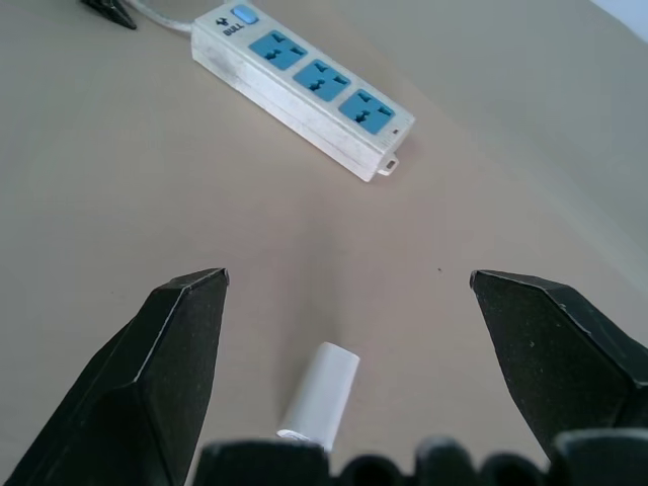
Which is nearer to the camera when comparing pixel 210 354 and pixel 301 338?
pixel 210 354

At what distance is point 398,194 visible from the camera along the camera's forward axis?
0.331m

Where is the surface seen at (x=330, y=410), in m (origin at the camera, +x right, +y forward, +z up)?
(0.006, 0.205, -0.086)

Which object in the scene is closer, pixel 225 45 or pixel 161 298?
pixel 161 298

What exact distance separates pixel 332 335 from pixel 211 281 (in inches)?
6.92

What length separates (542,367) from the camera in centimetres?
7.4

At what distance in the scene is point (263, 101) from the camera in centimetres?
31.8

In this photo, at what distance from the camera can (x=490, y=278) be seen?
0.095 m

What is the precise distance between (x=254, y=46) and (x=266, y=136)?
67 mm

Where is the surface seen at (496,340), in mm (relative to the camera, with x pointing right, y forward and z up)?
(41, 91, -22)

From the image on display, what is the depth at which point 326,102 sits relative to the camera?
0.298 m

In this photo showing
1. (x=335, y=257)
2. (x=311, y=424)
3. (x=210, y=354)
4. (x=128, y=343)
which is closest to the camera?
(x=128, y=343)

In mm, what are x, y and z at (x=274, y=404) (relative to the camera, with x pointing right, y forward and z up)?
(-25, 228, -93)

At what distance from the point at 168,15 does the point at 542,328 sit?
0.387 m

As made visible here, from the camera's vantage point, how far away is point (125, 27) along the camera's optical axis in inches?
12.76

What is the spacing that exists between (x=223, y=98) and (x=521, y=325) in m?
0.298

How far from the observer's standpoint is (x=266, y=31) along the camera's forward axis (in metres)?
0.314

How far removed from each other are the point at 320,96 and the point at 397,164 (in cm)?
9.2

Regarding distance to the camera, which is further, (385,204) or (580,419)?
(385,204)

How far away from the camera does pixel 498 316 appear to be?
0.297ft

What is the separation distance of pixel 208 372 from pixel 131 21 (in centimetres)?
34.1

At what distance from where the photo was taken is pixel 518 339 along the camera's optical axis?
3.21 inches

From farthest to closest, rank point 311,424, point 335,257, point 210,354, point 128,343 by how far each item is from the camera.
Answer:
point 335,257 → point 311,424 → point 210,354 → point 128,343
